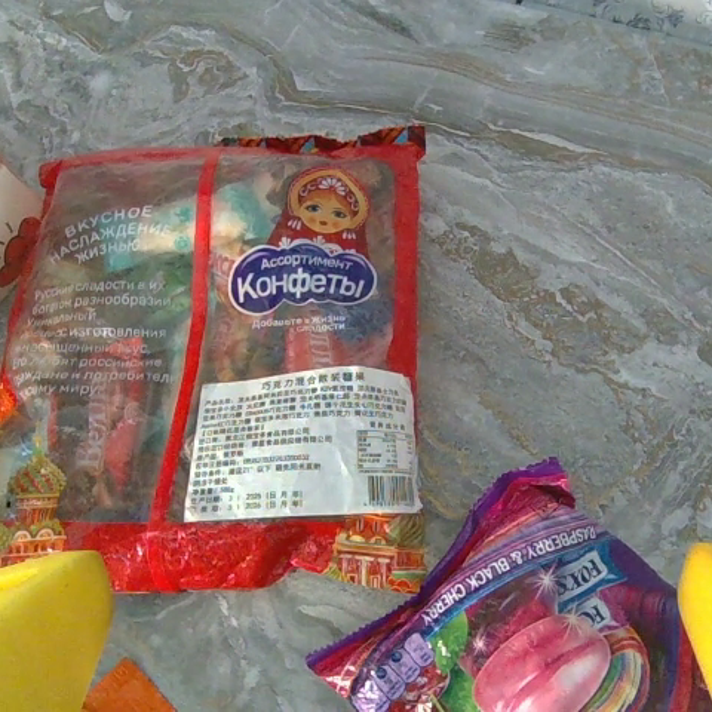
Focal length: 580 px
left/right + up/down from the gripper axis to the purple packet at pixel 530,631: 4.9 cm to the right and 10.5 cm down
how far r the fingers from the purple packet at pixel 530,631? approx. 13.9 cm
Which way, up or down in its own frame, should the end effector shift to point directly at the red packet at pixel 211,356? down
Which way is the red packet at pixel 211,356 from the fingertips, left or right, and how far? 8.0 cm to the left
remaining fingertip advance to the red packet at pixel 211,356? approx. 16.4 cm
